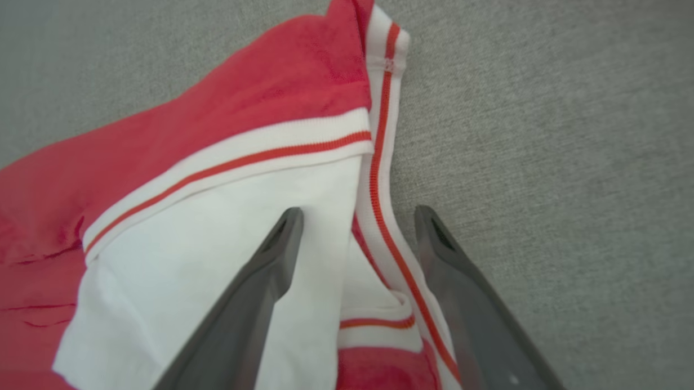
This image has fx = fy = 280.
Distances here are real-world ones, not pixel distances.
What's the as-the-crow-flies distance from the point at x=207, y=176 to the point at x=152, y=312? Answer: 7.2 cm.
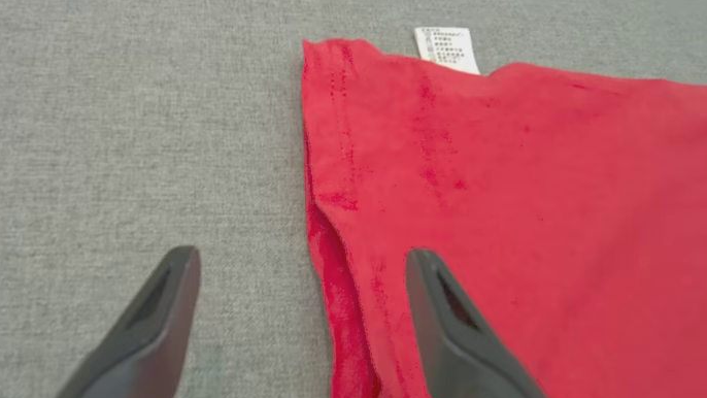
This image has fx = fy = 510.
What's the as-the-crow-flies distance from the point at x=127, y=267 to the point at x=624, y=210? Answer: 18.1 cm.
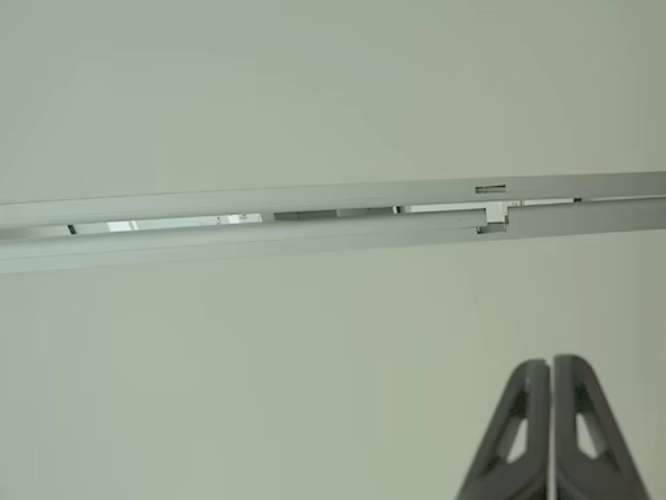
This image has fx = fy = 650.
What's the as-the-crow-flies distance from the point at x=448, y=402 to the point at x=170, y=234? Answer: 32.4 cm.
